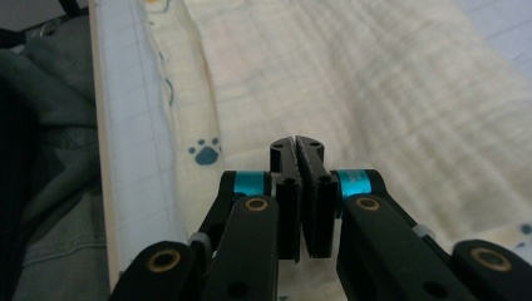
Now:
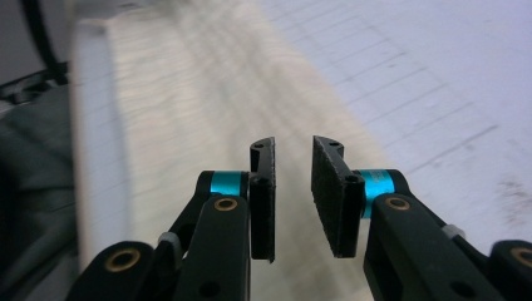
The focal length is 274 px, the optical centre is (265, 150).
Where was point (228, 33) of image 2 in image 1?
out of view
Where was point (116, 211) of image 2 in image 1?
[138, 142]
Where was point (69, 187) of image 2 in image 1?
[91, 127]
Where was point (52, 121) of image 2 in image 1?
[71, 54]
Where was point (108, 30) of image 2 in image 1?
out of view
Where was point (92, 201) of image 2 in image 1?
[111, 129]
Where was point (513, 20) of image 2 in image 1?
out of view
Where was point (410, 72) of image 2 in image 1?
out of view
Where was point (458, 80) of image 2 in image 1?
out of view
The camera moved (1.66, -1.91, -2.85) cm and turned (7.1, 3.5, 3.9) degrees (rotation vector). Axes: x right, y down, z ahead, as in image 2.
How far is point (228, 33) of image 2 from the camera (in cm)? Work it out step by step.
In image 1: out of view, so can't triangulate
Depth by eye ≈ 24.4 cm
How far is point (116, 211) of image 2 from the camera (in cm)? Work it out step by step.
In image 1: (138, 142)
Lens distortion: small
Corrected for the turn = (138, 142) rotated by (-7.1, -3.5, -3.9) degrees = (117, 186)
Parallax in y = 186 − 211 = -25 px
Pixels from centre = 186 − 150 = 36 px
Depth = (focal length × move down − pixels from centre × move ahead) / parallax = (274 × (-1.91) − 36 × (-2.85)) / (-25) = (-523.34 − (-102.6)) / (-25) = -420.74 / (-25) = 16.8 cm
